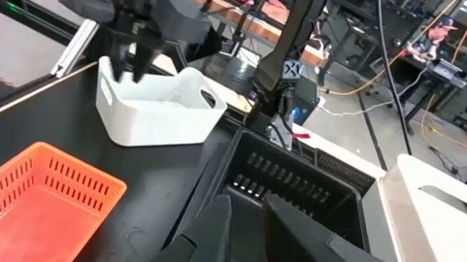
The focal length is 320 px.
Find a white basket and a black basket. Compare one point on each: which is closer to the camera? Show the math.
White basket: at (155, 112), depth ≈ 47.2 cm
Black basket: at (261, 170), depth ≈ 26.6 cm
Depths: 26.6 < 47.2
Closer: black basket
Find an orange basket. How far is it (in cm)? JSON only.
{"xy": [14, 229], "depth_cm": 32.4}
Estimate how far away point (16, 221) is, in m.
0.332
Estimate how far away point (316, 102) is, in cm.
193.0
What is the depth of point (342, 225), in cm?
24.7
